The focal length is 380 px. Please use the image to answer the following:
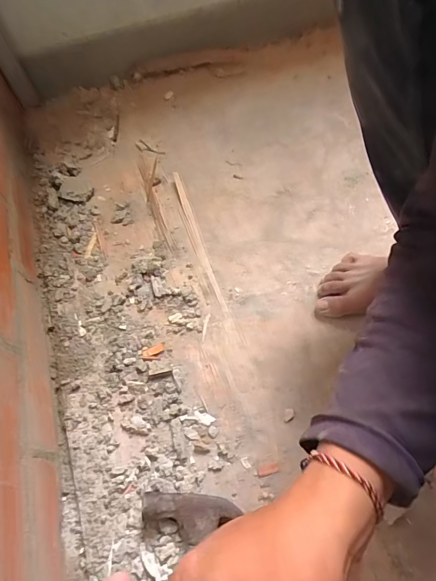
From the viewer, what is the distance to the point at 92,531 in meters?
0.419

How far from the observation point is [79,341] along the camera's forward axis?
0.524m

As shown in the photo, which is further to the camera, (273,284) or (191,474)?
(273,284)

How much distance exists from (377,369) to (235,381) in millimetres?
271

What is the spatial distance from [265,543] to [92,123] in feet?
2.379

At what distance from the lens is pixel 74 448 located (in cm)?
46.0

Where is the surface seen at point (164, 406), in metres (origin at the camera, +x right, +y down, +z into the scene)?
(-0.065, 0.142, 0.471)

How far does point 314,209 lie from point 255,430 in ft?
1.144

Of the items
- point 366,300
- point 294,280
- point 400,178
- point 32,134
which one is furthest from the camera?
point 32,134

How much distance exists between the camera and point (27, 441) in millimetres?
412

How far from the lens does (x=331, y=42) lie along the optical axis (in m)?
0.811

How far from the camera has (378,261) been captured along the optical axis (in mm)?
511

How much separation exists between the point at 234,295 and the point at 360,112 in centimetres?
27.5

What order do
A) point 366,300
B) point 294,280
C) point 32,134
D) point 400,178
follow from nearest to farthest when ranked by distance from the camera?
point 400,178 < point 366,300 < point 294,280 < point 32,134

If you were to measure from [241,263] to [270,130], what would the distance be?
0.282m

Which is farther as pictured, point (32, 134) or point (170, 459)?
point (32, 134)

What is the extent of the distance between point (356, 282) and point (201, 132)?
14.91 inches

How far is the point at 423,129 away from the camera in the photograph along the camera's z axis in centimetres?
31.3

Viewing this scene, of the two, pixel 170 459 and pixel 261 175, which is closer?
pixel 170 459

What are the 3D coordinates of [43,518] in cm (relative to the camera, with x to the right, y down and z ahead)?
(-18.1, 23.6, 39.9)

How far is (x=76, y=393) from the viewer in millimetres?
492

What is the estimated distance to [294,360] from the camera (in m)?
0.492

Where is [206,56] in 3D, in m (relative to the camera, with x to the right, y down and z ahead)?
(-0.021, -0.439, 0.722)
